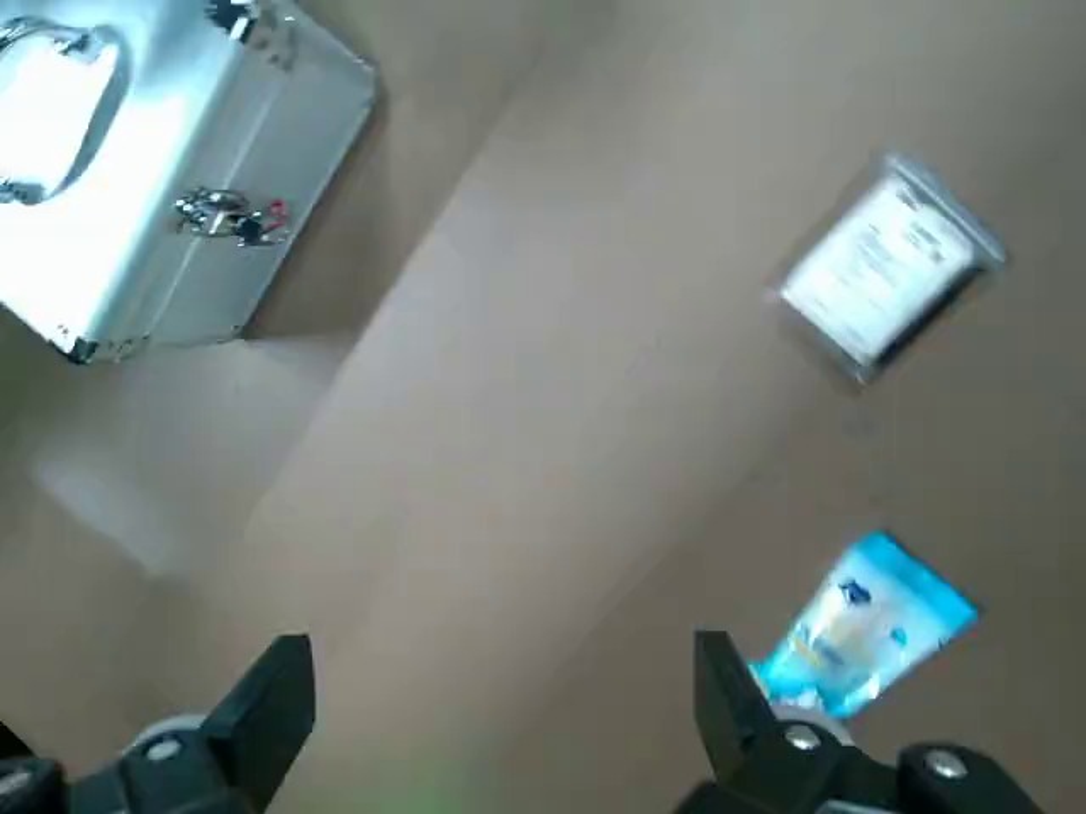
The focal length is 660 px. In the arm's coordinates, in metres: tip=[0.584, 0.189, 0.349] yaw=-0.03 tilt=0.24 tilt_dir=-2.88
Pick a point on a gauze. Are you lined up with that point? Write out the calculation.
Gauze: pixel (891, 262)
Where the gripper would land: (642, 398)
Offset right in the picture ≈ 0.155 m
Offset up in the picture ≈ 0.095 m
Picture right, in the arm's axes = (cos(yaw), sin(yaw)) = (cos(-0.03), sin(-0.03)) = (1.000, -0.030)
Picture up, in the arm's axes = (-sin(yaw), cos(yaw)) = (0.030, 1.000)
Move = offset right · picture right + offset up · picture up = 0.155 · (1.000, -0.030) + 0.095 · (0.030, 1.000) = (0.158, 0.090) m
Goal = tip + move = (0.584, 0.189) + (0.158, 0.090) = (0.742, 0.279) m
Distance to move = √(0.158² + 0.090²) = 0.182 m
Lined up (within 0.02 m)? 0.182 ≥ 0.02, so no
